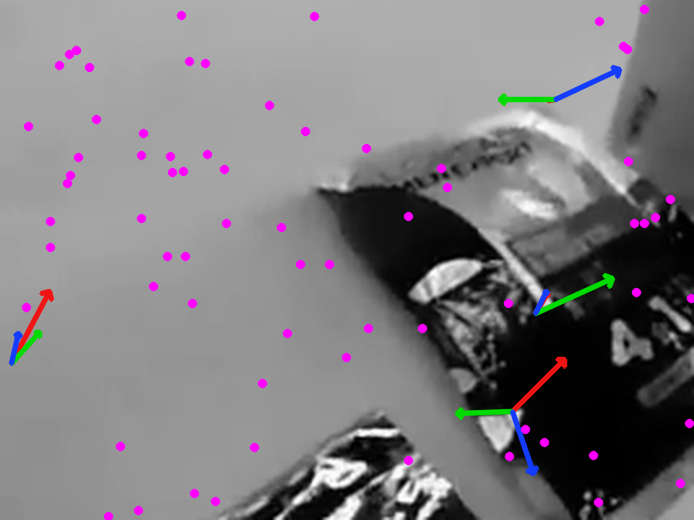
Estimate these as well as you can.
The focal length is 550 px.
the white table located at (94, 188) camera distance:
21.2cm.
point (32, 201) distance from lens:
21.1cm.
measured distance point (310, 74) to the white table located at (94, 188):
11.6cm.
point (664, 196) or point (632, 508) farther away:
Point (664, 196).
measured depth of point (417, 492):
12.6cm.
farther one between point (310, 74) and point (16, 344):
Point (310, 74).
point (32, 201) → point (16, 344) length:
7.7cm.
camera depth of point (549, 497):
12.1cm.
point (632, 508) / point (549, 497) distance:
2.4cm.
